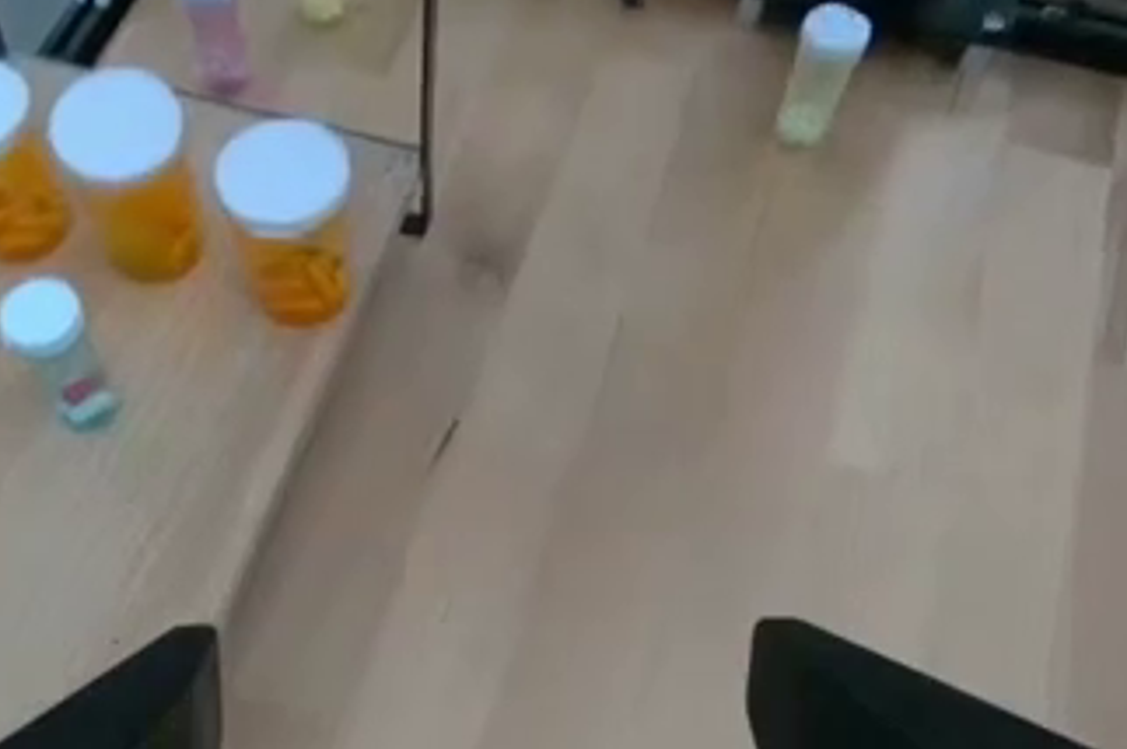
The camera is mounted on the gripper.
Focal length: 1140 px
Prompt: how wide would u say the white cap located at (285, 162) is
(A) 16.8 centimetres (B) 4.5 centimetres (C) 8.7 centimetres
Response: B

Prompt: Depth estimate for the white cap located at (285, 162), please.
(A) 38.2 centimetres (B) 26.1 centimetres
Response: A

